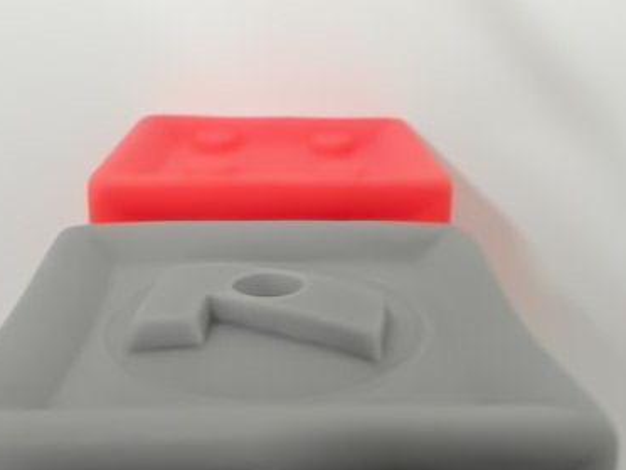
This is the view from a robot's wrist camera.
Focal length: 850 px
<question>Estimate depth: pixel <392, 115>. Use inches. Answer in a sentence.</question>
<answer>As far as I can tell, pixel <392, 115> is 6.7 inches from the camera.</answer>
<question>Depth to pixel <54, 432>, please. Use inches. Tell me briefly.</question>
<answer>Pixel <54, 432> sits 2.7 inches from the camera.</answer>
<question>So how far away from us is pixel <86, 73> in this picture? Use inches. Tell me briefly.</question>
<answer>The distance from the camera to pixel <86, 73> is 6.5 inches.</answer>
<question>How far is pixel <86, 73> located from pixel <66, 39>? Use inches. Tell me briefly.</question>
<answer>The Euclidean distance from pixel <86, 73> to pixel <66, 39> measures 0.3 inches.</answer>
